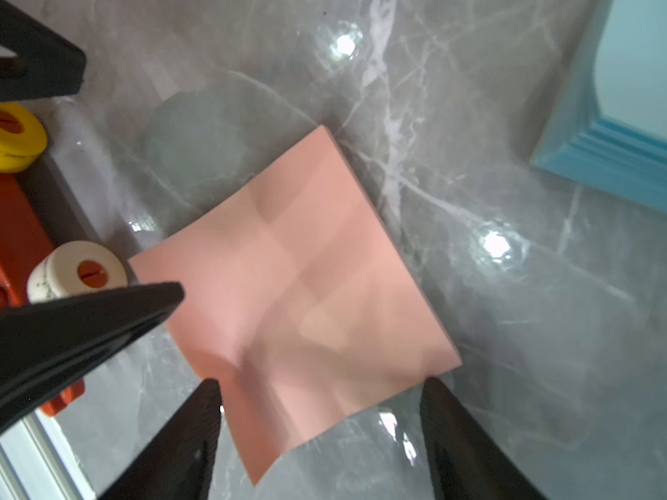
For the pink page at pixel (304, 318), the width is 8.4 centimeters.
